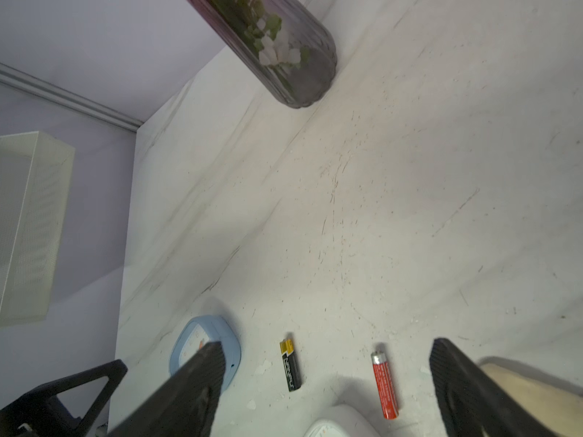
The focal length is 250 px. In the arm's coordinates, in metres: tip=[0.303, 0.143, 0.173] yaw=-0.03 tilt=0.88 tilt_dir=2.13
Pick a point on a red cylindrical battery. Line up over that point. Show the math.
Red cylindrical battery: at (383, 378)
Spot straight below the gripper: (424, 310)
Gap right in the image ≈ -0.037 m
Gap up in the image ≈ -0.055 m
Image right, in the arm's axes = (cos(yaw), sin(yaw)) = (cos(-0.03), sin(-0.03)) = (1.000, -0.030)
Image up, in the arm's axes = (-sin(yaw), cos(yaw)) = (0.030, 1.000)
Move = gap right × image right + gap up × image up = -0.037 × (1.000, -0.030) + (-0.055) × (0.030, 1.000) = (-0.039, -0.054) m
Target = tip + move = (0.303, 0.143) + (-0.039, -0.054) = (0.264, 0.089) m
Length of the move = √((-0.039)² + (-0.054)²) = 0.067 m
Already lined up (within 0.02 m)? 0.067 ≥ 0.02, so no
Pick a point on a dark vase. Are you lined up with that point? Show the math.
Dark vase: at (272, 32)
Spot straight below the gripper: (424, 310)
Gap right in the image ≈ -0.103 m
Gap up in the image ≈ 0.255 m
Image right, in the arm's axes = (cos(yaw), sin(yaw)) = (cos(-0.03), sin(-0.03)) = (1.000, -0.030)
Image up, in the arm's axes = (-sin(yaw), cos(yaw)) = (0.030, 1.000)
Move = gap right × image right + gap up × image up = -0.103 × (1.000, -0.030) + 0.255 × (0.030, 1.000) = (-0.095, 0.258) m
Target = tip + move = (0.303, 0.143) + (-0.095, 0.258) = (0.208, 0.401) m
Length of the move = √((-0.095)² + 0.258²) = 0.275 m
Lined up (within 0.02 m)? 0.275 ≥ 0.02, so no
